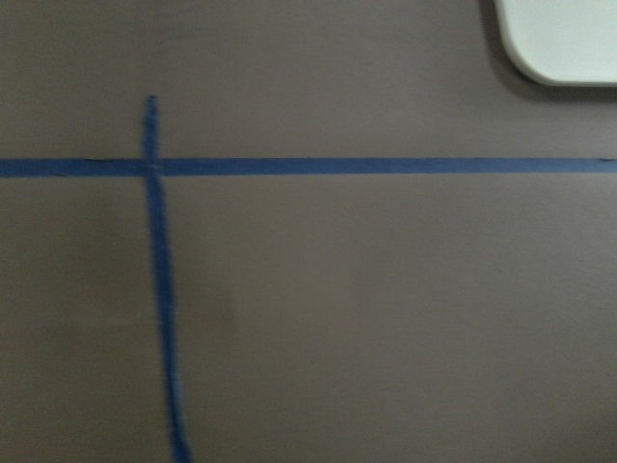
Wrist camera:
Estimate the distance that separates the spot at (14, 376) and the spot at (482, 435). Use inches. Digits only.
Answer:
10.2
What distance is the spot at (211, 71) from the camera at (inches)? Digits only.
Answer:
10.1
Measured from the camera, is the spot at (14, 376) farther than the spot at (390, 405)?
Answer:
No
Find the depth of the spot at (277, 350). Use inches. Digits only.
Answer:
9.8
Tell me how far into the scene the spot at (415, 263) sits, measured from the camera. Use inches. Digits only.
Answer:
10.9
Estimate the camera's range to the spot at (482, 435). Use inches. Digits only.
Answer:
10.8
Give the depth of the spot at (95, 49) relative to the camera. Use inches. Digits only.
Answer:
9.5
